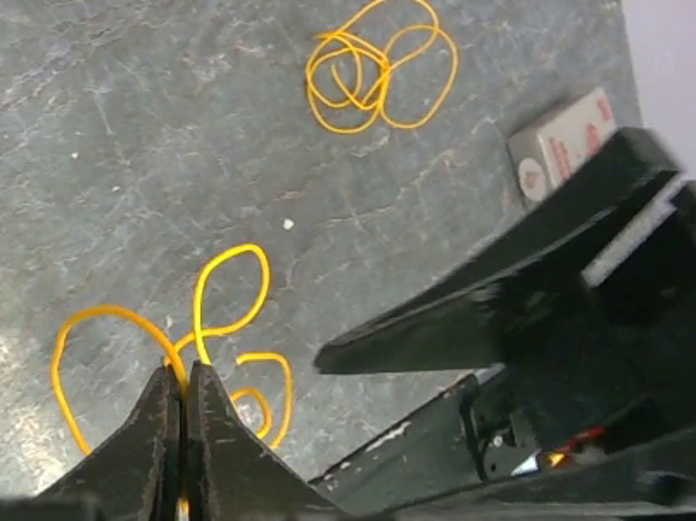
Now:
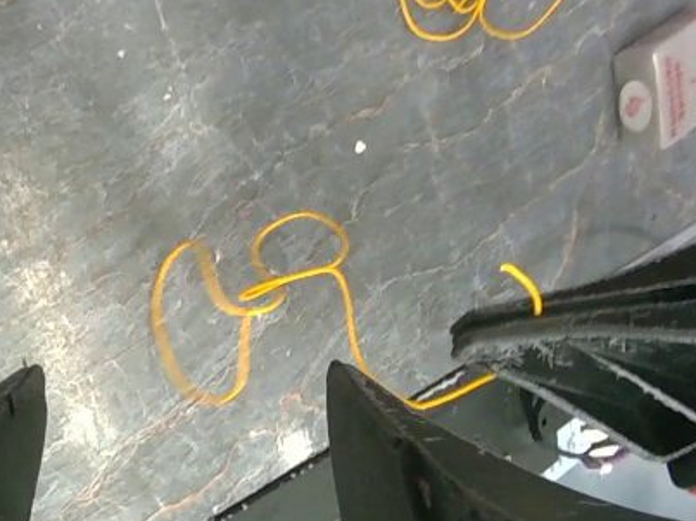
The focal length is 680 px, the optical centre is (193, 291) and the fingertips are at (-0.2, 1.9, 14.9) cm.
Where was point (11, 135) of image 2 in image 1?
out of view
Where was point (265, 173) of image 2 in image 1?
[205, 249]
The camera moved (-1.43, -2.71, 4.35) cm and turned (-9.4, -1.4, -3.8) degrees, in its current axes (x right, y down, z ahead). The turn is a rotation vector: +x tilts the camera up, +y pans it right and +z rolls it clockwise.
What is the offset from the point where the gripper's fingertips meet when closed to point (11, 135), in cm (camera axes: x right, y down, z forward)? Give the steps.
In image 1: out of view, so can't triangulate
Estimated depth ~ 25.0 cm
Right of the camera = (x - centre x) * depth / focal length = (11 - 193) * 25.0 / 680 = -6.7 cm
Down from the camera = (y - centre y) * depth / focal length = (135 - 291) * 25.0 / 680 = -5.7 cm
From the fingertips = (right, down, depth) - fingertips = (-6.7, -5.7, 25.0) - (-0.2, 1.9, 14.9) = (-6.5, -7.6, 10.1) cm
Would the fingertips close on that exact spot? no
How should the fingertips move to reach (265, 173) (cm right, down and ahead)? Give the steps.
In image 1: (205, 249)
Lens distortion: small
With the camera's turn undone = (205, 249) rotated by (9.4, 1.4, 3.8) degrees = (229, 136)
Shift in y = 136 - 173 = -37 px
Pixels from centre = 136 - 291 = -155 px
Depth = (focal length * move down - pixels from centre * move ahead) / shift = (680 * (-2.71) - (-155) * 4.35) / (-37) = (-1842.8 - (-674.25)) / (-37) = -1168.55 / (-37) = 31.6 cm
Right of the camera = (x - centre x) * depth / focal length = (265 - 193) * 31.6 / 680 = 3.3 cm
Down from the camera = (y - centre y) * depth / focal length = (173 - 291) * 31.6 / 680 = -5.5 cm
From the fingertips = (right, down, depth) - fingertips = (3.3, -5.5, 31.6) - (-0.2, 1.9, 14.9) = (3.5, -7.4, 16.7) cm
Would the fingertips close on that exact spot? no
